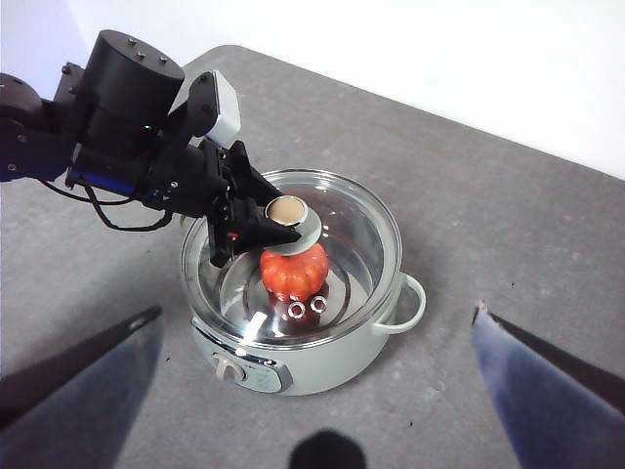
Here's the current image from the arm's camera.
(1) Depth reading at point <527, 214>?
Solution: 67.4 cm.
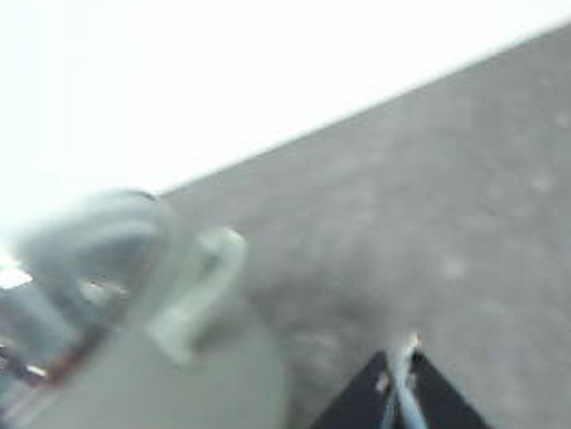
(2) Depth reading at point <186, 371>?
Solution: 38.1 cm.
